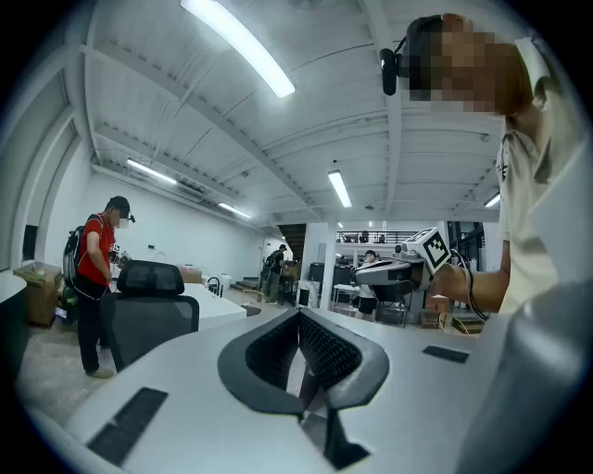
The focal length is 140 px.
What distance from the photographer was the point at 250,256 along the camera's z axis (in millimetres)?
5936

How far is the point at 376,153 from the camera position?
5.665 ft

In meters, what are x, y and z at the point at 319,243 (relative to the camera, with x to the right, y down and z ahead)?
(0.839, 0.201, 5.233)

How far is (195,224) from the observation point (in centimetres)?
389.6

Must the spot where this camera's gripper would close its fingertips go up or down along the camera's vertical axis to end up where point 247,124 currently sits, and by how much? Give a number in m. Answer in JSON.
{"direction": "up", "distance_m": 1.593}

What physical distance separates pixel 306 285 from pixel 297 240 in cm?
197.1

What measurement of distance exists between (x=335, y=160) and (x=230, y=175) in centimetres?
222.5

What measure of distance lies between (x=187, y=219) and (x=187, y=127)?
119.71 inches

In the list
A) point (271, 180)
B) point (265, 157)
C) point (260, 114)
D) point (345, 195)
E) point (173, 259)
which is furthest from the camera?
point (173, 259)

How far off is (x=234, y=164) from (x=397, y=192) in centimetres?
337.4

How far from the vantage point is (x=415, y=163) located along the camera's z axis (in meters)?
1.670

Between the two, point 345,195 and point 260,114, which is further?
point 345,195

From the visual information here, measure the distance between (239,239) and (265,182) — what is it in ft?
10.543

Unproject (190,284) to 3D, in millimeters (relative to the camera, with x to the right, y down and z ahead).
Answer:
(-1970, 854, 2158)

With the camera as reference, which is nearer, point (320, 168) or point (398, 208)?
point (320, 168)

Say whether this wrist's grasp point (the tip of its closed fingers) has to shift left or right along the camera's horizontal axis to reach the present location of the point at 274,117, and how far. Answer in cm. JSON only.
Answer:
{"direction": "left", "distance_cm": 28.5}

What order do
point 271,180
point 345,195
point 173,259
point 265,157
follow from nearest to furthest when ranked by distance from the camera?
1. point 265,157
2. point 345,195
3. point 271,180
4. point 173,259

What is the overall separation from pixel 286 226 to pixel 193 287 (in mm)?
3819

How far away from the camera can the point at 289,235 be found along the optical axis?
5.285 meters

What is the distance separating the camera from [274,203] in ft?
13.144

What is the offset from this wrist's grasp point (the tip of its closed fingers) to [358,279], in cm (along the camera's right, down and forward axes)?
(10.3, 2.0, 12.7)

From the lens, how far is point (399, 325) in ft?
8.354

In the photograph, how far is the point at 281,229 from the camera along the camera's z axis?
5439 millimetres

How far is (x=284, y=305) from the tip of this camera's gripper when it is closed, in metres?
4.157

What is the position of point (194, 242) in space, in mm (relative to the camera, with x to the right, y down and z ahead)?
(-3263, 109, 3867)

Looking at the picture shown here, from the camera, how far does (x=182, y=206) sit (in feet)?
11.520

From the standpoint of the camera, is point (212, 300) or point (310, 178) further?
point (310, 178)
